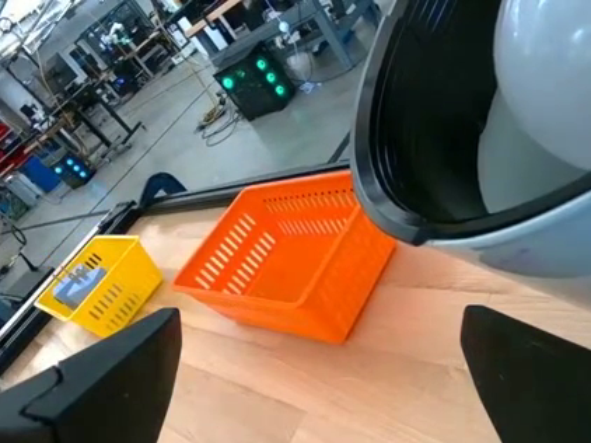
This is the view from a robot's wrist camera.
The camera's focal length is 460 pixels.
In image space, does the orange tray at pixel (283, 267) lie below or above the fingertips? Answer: above
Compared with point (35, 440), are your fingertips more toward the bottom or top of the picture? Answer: top
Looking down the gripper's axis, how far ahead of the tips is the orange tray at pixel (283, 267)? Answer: 25.3 centimetres
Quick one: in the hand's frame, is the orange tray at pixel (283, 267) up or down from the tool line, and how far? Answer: 9.1 centimetres down
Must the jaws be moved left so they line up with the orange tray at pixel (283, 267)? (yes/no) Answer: yes
